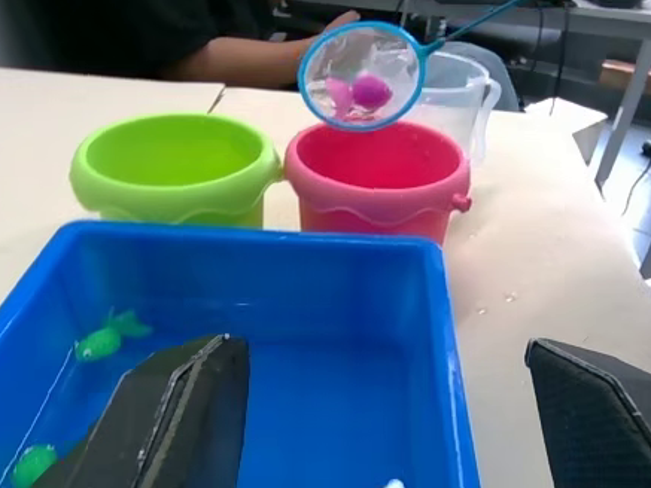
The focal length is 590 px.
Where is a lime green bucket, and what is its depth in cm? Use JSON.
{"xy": [124, 156], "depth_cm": 38.5}
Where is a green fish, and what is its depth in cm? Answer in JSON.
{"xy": [103, 342], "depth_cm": 30.9}
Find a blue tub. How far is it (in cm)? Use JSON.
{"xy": [395, 409], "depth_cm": 29.4}
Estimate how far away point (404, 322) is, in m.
0.327
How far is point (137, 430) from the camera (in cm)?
6.3
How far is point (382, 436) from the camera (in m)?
0.280
